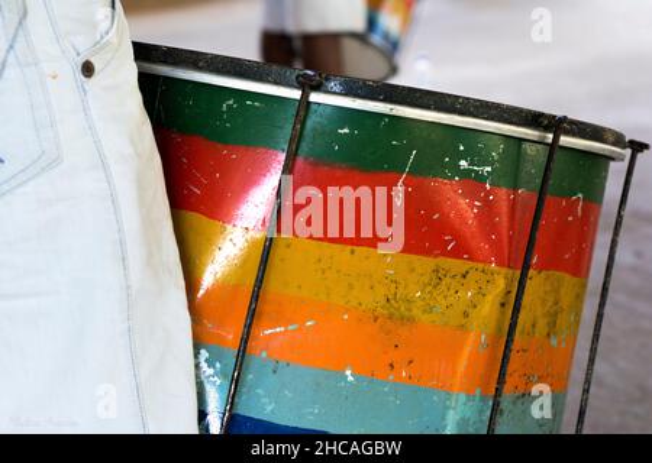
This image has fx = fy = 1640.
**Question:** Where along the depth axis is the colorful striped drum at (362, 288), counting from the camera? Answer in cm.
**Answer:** 141

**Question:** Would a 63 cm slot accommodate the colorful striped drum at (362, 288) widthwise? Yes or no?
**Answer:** Yes

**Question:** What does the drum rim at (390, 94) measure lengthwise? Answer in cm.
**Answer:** 43

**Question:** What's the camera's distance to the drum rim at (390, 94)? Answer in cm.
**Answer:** 137

